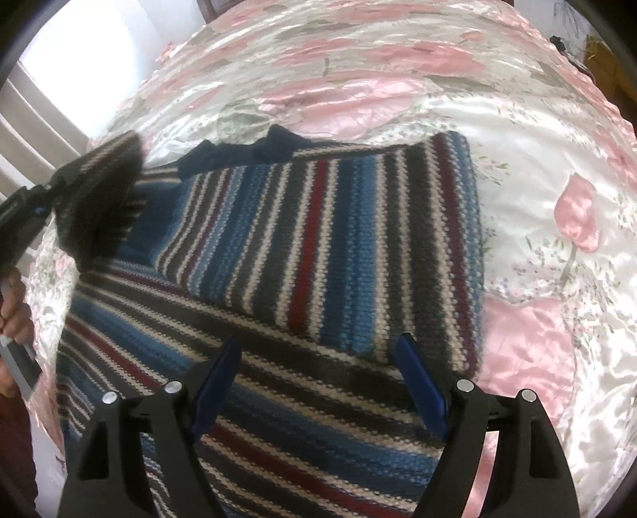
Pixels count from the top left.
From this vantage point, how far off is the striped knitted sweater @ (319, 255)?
Around 0.179 meters.
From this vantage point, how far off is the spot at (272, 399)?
Around 0.147 meters.
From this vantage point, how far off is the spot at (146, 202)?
Around 0.278 meters.
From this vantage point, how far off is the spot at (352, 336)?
Around 0.146 meters.
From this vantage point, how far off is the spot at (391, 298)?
Around 0.144 meters.
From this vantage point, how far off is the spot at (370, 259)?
Around 0.163 meters.
